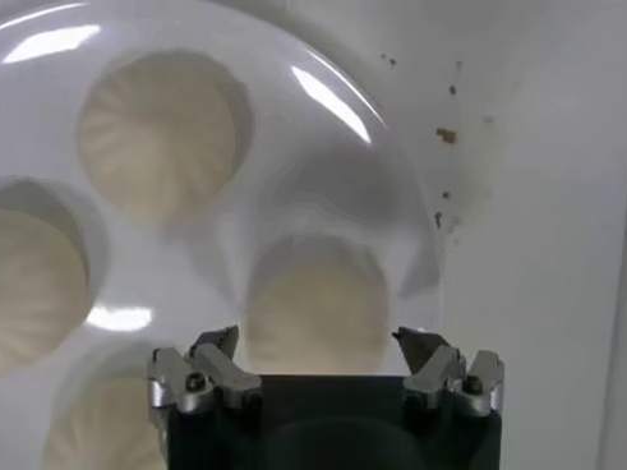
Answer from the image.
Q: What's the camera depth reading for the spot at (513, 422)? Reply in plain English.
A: It's about 11.8 inches away.
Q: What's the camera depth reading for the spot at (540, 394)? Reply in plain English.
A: It's about 11.9 inches away.
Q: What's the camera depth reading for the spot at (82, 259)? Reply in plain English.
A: It's about 8.9 inches away.
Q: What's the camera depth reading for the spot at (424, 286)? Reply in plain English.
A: It's about 10.5 inches away.
